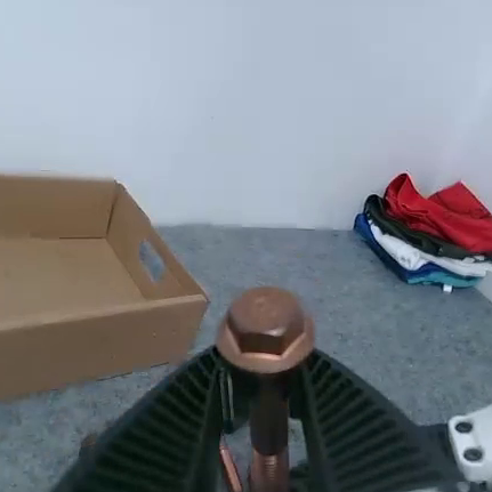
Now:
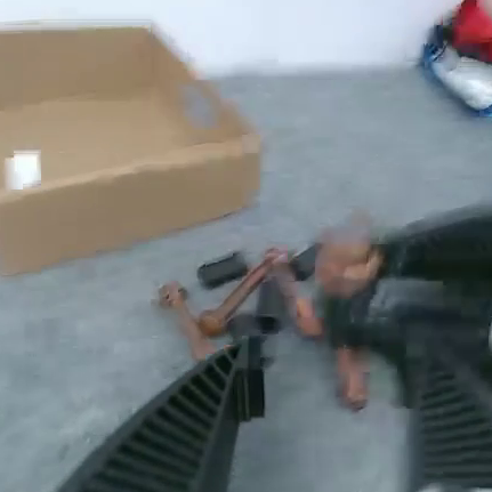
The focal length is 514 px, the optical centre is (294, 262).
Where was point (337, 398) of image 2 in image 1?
out of view
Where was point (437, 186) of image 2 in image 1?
[367, 342]
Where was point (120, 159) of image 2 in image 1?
[65, 300]
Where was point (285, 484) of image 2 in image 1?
out of view
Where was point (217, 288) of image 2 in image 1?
hidden
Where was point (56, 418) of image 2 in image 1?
out of view
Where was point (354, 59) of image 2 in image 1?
[298, 217]
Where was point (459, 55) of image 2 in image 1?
[390, 223]
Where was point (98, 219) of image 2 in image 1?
[34, 366]
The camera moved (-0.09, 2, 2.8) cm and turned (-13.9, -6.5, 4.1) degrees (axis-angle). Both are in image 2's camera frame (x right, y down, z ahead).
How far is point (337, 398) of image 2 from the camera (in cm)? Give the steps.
Same point in image 1: out of view, so can't triangulate
Estimated depth ~ 32.3 cm
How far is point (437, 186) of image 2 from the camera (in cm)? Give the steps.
Same point in image 1: (367, 342)
Lens distortion: small
Without the rotation = (367, 342) rotated by (13.9, 6.5, -4.1) degrees = (428, 209)
Disparity in y = 209 - 186 = 23 px
Pixels from centre = 209 - 262 = -53 px
Depth = (focal length * move down - pixels from centre * move ahead) / disparity = (514 * 2 - (-53) * 2.8) / 23 = (1028 - (-148.4)) / 23 = 1176.4 / 23 = 51.1 cm
